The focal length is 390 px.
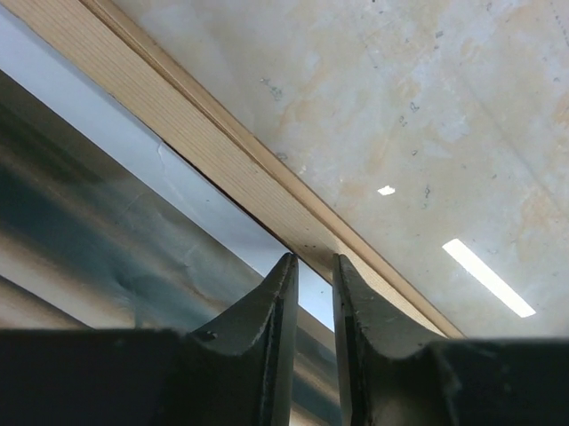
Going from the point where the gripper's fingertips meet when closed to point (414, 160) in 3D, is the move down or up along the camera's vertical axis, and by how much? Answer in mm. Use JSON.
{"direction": "up", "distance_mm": 42}

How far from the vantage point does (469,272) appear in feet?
0.615

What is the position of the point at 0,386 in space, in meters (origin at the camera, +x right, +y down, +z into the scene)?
(-0.023, 0.014, 0.032)

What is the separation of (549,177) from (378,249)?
0.091 meters

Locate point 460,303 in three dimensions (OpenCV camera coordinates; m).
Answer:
(0.092, 0.048, 0.194)

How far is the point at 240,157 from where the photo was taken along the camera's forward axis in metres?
0.143

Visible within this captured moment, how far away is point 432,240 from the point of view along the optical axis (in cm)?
17.7

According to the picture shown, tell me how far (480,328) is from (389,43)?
0.158 m

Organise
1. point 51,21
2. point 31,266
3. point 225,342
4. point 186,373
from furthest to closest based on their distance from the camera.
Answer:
point 31,266, point 51,21, point 225,342, point 186,373

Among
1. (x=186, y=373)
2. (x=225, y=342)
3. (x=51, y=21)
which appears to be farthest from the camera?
(x=51, y=21)

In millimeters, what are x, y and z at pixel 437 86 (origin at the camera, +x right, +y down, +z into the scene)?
(62, -51, 151)

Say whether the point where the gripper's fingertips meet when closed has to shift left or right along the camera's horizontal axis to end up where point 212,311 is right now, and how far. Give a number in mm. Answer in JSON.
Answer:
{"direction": "left", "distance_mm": 43}

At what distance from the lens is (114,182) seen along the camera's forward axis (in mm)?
143

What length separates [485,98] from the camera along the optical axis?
15.5cm

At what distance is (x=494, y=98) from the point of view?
0.511 feet

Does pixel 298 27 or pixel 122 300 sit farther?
pixel 122 300

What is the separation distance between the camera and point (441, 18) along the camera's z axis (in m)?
0.141

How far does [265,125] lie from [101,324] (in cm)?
10.5

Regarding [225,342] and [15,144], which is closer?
[225,342]

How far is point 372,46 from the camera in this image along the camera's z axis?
0.142 meters

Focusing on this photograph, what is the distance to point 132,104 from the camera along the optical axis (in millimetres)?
132

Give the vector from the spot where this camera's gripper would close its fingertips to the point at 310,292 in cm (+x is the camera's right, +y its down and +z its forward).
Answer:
(0.0, 1.6, 2.1)

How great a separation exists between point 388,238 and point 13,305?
155 mm

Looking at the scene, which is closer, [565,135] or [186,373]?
[186,373]

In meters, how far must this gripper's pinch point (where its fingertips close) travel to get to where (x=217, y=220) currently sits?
0.041

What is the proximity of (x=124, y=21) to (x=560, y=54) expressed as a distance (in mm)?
171

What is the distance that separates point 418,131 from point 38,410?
0.155 m
